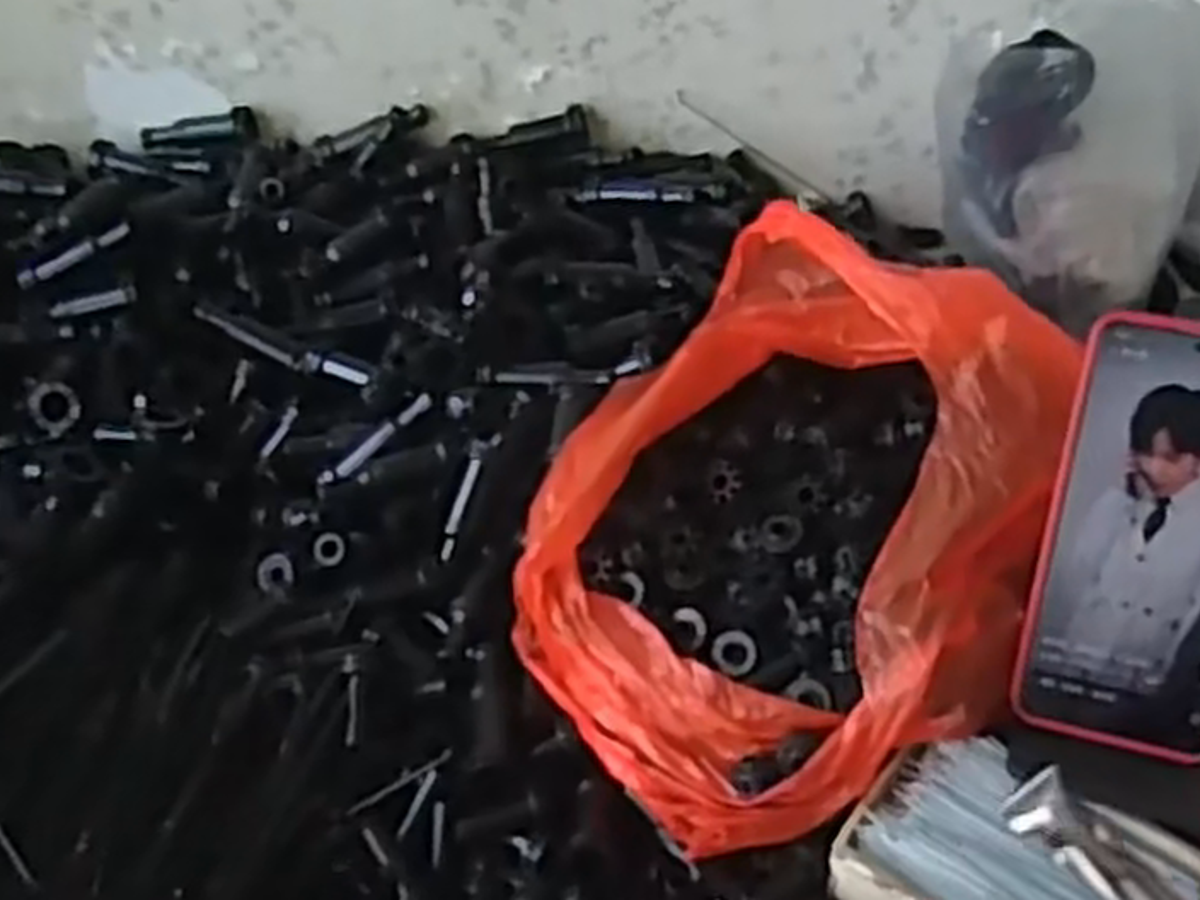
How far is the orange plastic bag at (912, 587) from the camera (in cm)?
56.1
